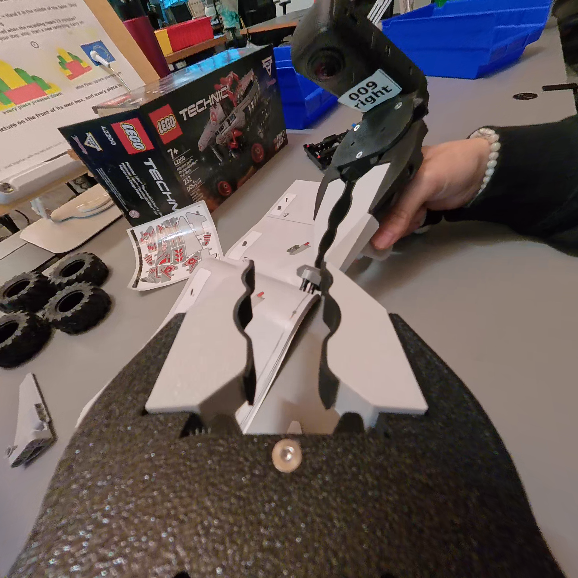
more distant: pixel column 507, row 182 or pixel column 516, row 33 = pixel column 516, row 33
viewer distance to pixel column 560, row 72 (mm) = 482
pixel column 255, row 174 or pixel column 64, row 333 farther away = pixel column 255, row 174
